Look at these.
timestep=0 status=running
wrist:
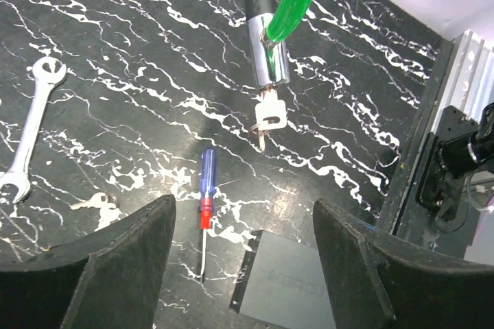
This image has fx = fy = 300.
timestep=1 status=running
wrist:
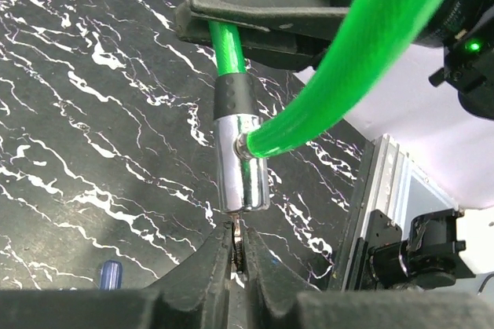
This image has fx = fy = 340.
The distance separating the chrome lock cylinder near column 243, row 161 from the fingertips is 3.3 cm.
